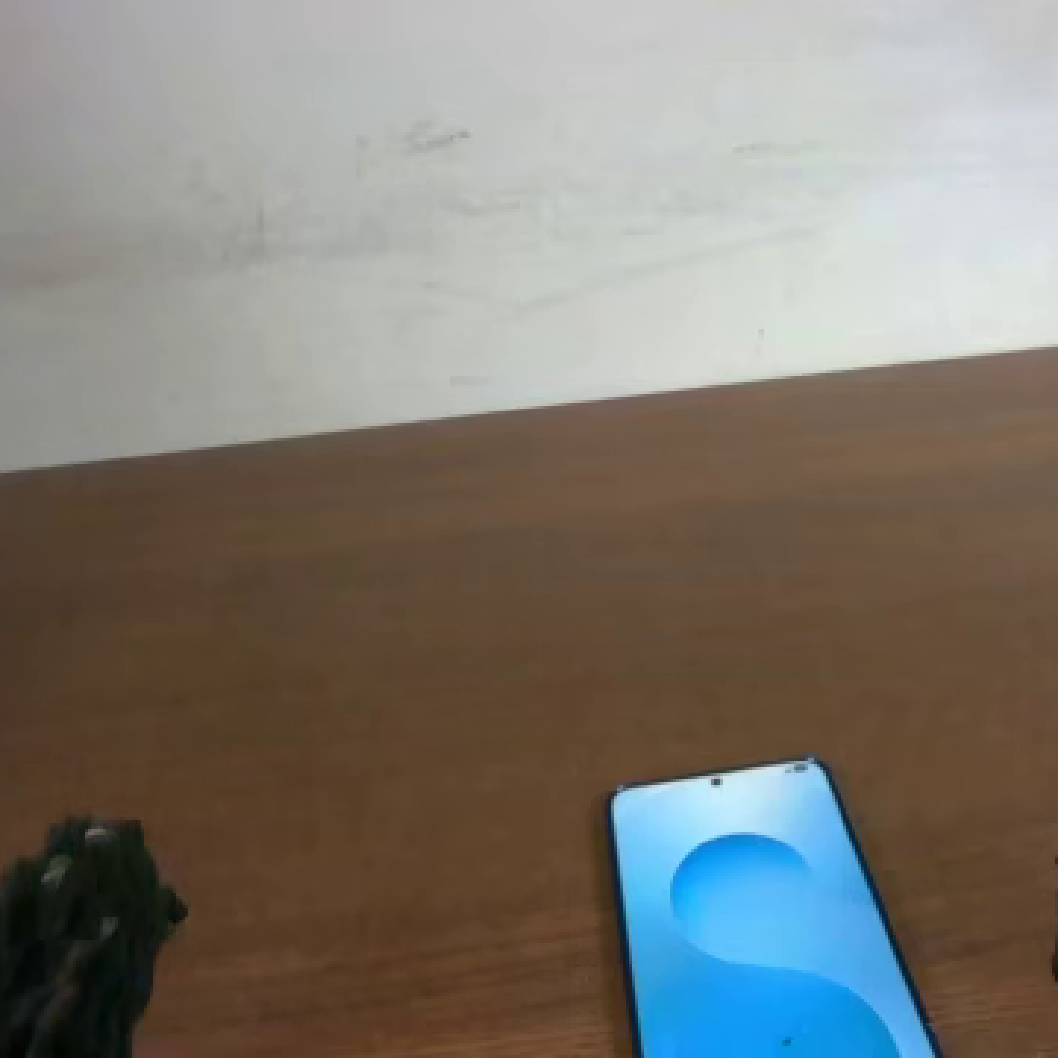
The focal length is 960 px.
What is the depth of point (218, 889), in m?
0.31
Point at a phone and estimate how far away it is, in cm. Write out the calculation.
Location: (768, 974)
Edge pixels: (625, 935), (879, 906)
Apparent span = sqrt((879 - 625)**2 + (935 - 906)**2) = 256 px
Real span ~ 7.4 cm
Distance = focal length * real span / apparent span = 960 * 7.4 / 256 = 27.8 cm
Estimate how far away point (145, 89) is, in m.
0.50
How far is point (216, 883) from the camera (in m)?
0.31
